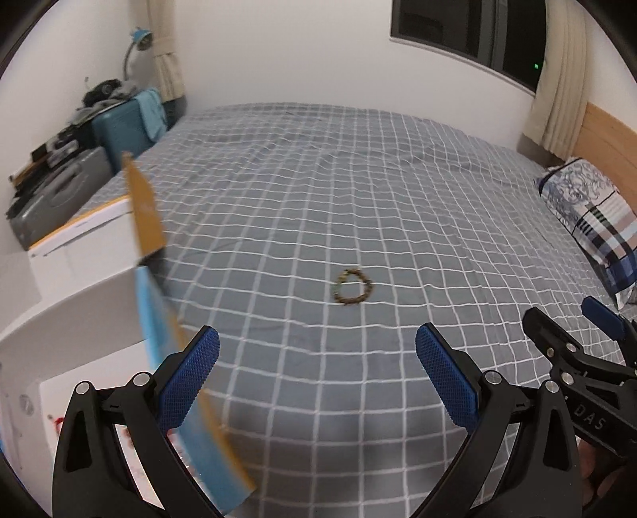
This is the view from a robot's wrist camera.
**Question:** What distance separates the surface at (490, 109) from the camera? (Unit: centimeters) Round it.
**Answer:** Roughly 79 cm

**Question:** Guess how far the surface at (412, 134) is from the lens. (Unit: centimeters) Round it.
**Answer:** Roughly 79 cm

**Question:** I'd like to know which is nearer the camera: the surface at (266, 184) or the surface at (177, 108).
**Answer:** The surface at (266, 184)

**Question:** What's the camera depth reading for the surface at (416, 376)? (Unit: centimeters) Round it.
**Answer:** Roughly 26 cm

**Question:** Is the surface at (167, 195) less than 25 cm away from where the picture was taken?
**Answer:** No

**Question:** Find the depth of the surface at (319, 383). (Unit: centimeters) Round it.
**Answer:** Roughly 26 cm

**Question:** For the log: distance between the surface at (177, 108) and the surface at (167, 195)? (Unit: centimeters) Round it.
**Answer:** Roughly 84 cm

